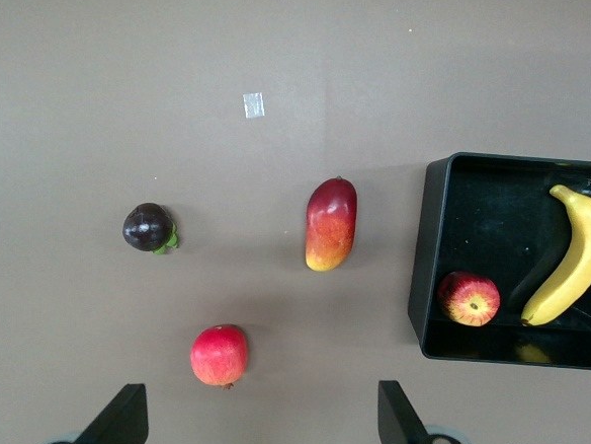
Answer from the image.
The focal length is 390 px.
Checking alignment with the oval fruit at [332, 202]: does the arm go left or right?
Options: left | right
right
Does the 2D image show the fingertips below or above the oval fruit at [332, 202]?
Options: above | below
below
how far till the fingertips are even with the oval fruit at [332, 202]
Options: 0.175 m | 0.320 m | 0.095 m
0.320 m
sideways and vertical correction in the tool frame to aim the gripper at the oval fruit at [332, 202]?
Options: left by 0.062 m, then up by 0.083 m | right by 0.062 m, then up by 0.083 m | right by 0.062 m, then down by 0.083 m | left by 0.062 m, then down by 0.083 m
right by 0.062 m, then up by 0.083 m
